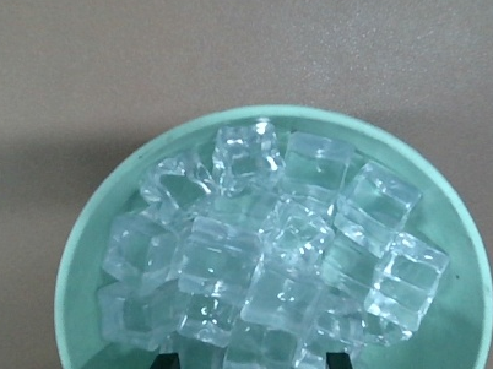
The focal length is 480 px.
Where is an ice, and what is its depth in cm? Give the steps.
Location: (377, 201)
Edges: (352, 238), (395, 175)
Span in pixels = √((395 - 352)² + (238 - 175)²) = 76 px
Physical span ≈ 2.6 cm
Distance = focal length × physical span / span in pixels = 480 × 2.6 / 76 = 16.4 cm
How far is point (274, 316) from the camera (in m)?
0.168
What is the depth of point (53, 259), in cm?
19.5
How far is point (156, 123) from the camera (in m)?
0.186
